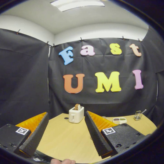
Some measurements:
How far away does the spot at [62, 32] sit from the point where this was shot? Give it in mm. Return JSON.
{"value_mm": 1417}

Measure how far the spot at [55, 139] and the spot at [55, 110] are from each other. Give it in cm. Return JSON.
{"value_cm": 77.1}

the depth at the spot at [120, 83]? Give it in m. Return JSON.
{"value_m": 0.968}

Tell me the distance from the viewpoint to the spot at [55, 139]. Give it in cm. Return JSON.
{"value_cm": 36.3}

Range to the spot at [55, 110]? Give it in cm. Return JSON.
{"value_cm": 108.9}

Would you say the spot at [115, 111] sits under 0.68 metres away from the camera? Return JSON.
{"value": false}

